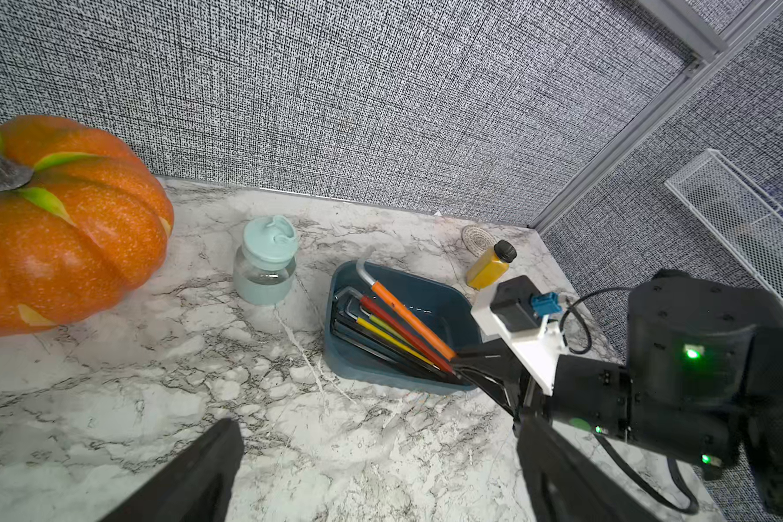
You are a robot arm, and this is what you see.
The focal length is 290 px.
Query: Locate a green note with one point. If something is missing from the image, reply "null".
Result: null
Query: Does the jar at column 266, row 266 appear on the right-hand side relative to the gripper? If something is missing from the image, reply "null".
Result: nope
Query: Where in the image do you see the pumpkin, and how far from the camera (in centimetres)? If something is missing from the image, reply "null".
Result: column 48, row 225, 24.7 centimetres
